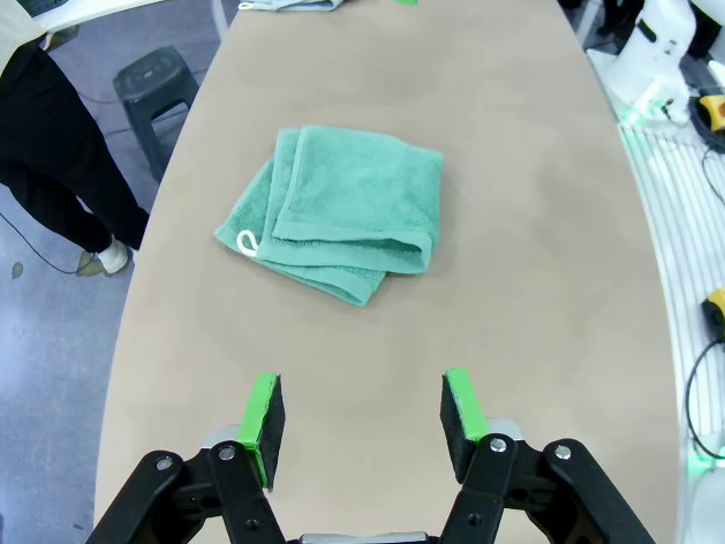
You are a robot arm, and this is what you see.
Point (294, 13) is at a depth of 23.7 inches.
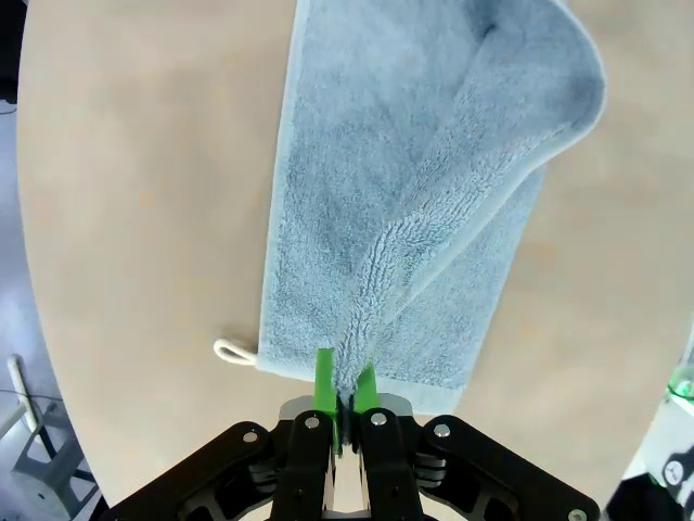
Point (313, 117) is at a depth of 8.7 inches.
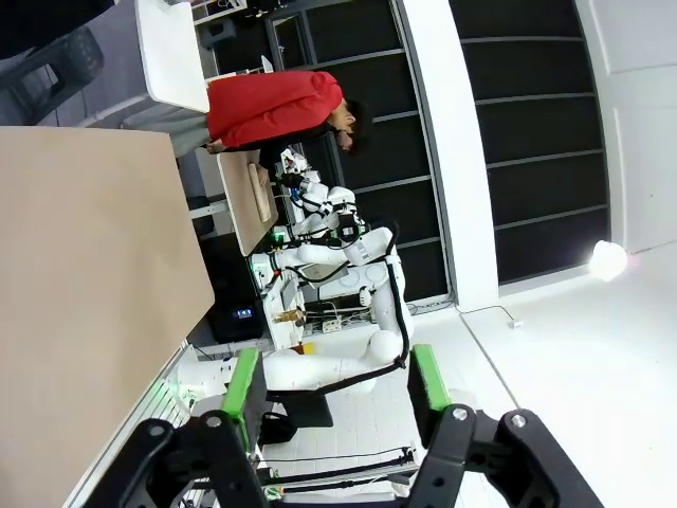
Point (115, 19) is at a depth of 85.2 inches.
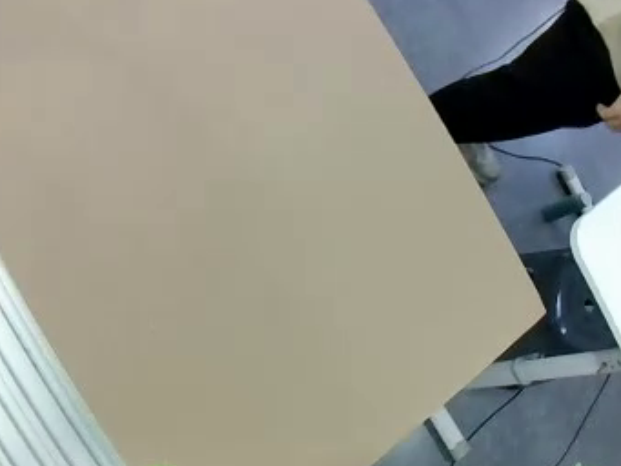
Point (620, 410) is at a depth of 85.3 inches.
